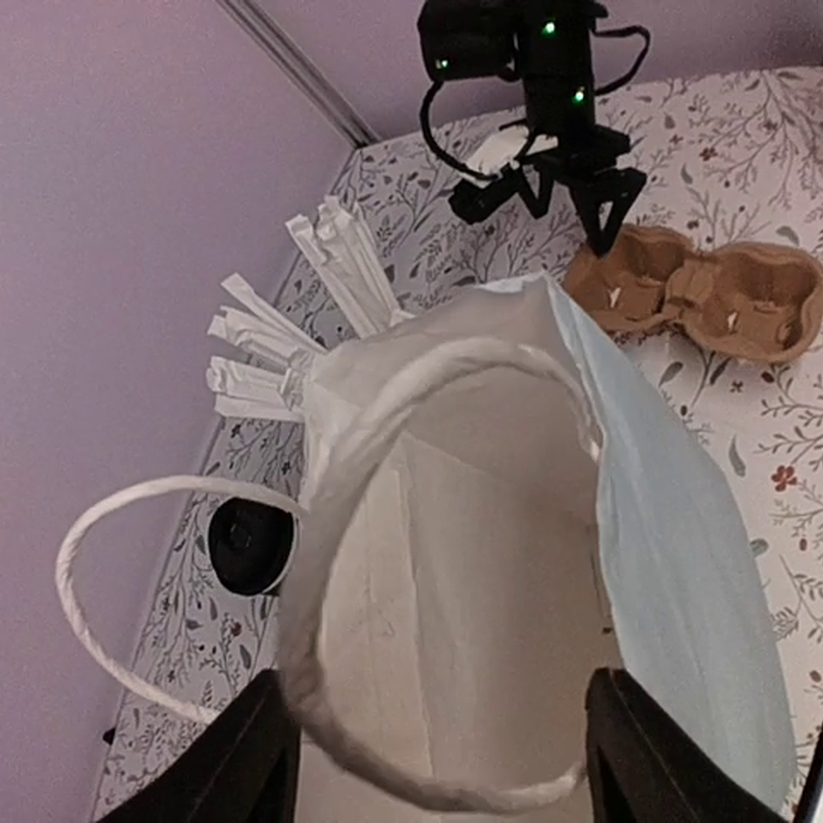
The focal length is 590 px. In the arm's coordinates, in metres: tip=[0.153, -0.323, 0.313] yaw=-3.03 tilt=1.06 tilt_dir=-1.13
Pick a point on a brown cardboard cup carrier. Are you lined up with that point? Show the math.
Brown cardboard cup carrier: pixel (748, 300)
Where the gripper would land if lowered straight down: (684, 689)
Error right in the picture: about 0.100 m
Error up in the picture: about 0.267 m
Picture right, in the arm's axes = (cos(yaw), sin(yaw)) = (cos(-3.03), sin(-3.03)) = (-0.994, -0.111)
Picture up, in the arm's axes = (-sin(yaw), cos(yaw)) = (0.111, -0.994)
Move = error right * picture right + error up * picture up = 0.100 * (-0.994, -0.111) + 0.267 * (0.111, -0.994) = (-0.070, -0.276) m
Goal = tip + move = (0.153, -0.323) + (-0.070, -0.276) = (0.083, -0.599) m
Length of the move = sqrt((-0.070)^2 + (-0.276)^2) = 0.285 m
Lined up (within 0.02 m)? 0.285 >= 0.02, so no
